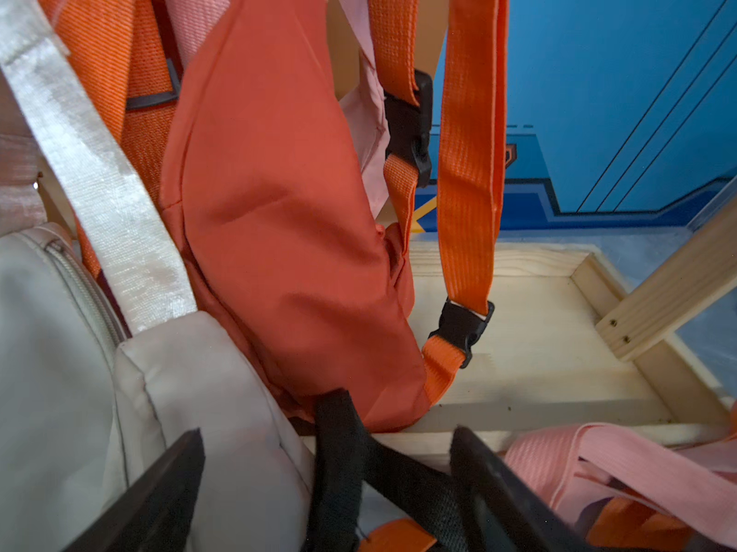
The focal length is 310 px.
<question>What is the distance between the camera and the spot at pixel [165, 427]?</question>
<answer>114 millimeters</answer>
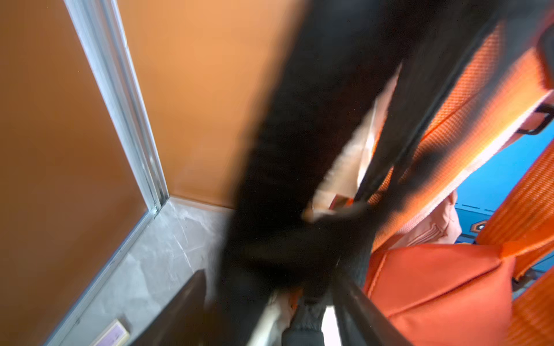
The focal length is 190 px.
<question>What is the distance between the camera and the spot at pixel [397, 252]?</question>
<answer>156 millimeters</answer>
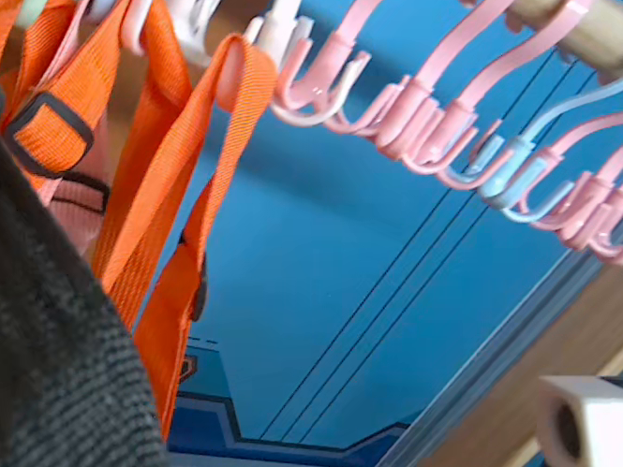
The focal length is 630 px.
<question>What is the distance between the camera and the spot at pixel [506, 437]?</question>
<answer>537 millimeters</answer>
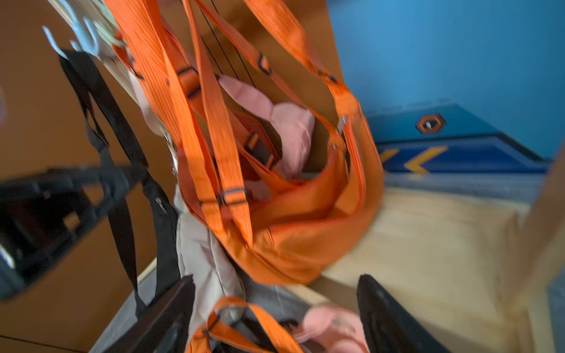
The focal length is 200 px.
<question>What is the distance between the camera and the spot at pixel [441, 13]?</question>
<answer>280 millimeters</answer>
